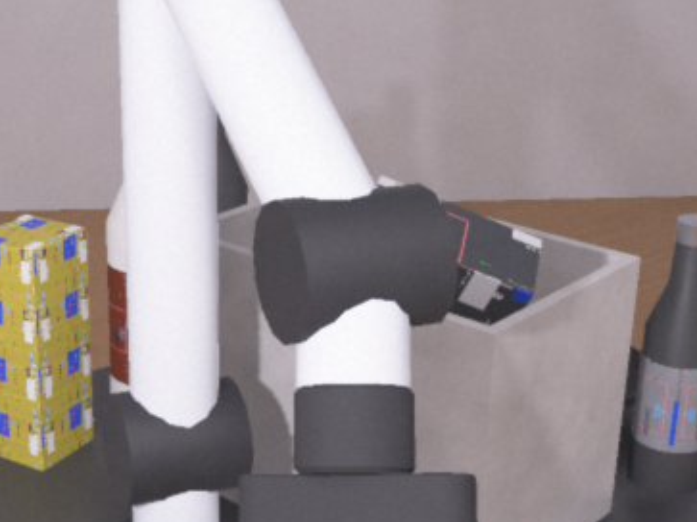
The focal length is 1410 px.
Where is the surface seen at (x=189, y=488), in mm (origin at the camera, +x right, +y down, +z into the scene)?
(-111, 158, 976)

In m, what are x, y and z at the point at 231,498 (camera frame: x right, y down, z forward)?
(-0.096, 0.195, 1.157)

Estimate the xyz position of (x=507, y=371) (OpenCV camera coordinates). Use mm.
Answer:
(107, 75, 975)

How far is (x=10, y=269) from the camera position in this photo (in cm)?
113.3

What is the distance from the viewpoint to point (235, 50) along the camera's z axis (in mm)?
806

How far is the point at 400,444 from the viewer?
29.65 inches

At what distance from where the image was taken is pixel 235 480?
3.249 ft

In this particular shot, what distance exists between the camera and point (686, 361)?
1.162m

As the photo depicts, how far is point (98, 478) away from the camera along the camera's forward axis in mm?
1181

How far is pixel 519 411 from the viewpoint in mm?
1004

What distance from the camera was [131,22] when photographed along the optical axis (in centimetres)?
88.0

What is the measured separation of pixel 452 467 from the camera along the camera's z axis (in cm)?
100.1
